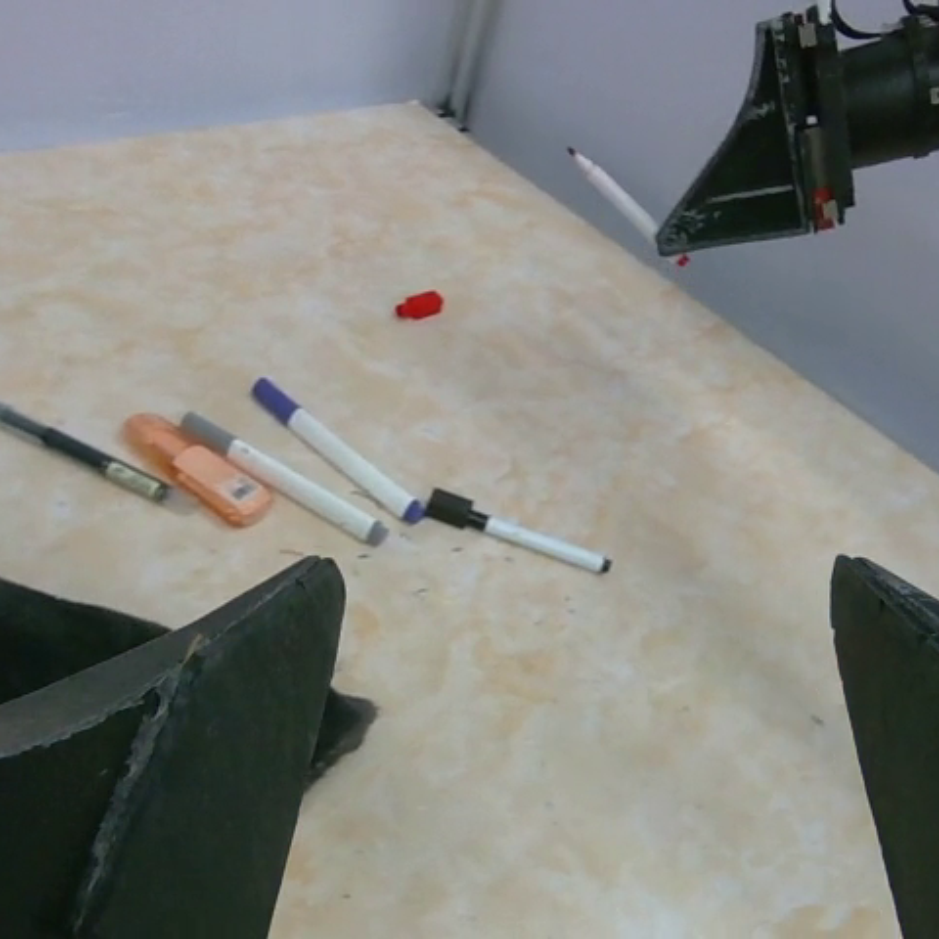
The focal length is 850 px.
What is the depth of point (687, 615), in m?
0.466
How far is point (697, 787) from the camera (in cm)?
39.3
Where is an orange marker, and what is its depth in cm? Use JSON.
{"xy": [225, 490], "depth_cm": 40.9}
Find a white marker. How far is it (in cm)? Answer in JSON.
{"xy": [214, 439], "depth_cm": 43.4}
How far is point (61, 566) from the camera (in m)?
0.368
